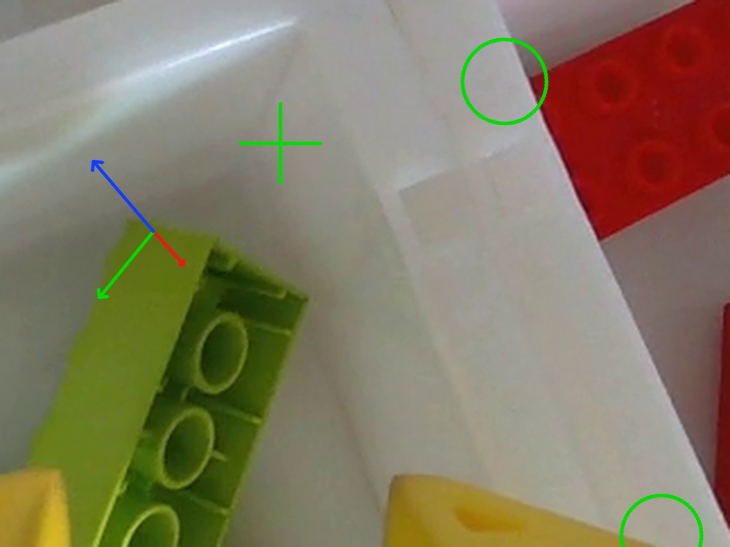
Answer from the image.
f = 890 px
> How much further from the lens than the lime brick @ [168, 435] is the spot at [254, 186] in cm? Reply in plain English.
3.2 cm.
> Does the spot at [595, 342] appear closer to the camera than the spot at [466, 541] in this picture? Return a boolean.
false
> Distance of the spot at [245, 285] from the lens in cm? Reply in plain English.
About 15.1 cm.
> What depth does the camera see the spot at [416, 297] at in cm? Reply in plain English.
10.0 cm or so.
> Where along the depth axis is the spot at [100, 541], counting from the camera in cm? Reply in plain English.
About 13.2 cm.
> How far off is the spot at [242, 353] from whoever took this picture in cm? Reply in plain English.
The depth is 14.7 cm.
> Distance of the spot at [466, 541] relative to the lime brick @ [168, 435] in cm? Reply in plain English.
Looks like 7.0 cm.
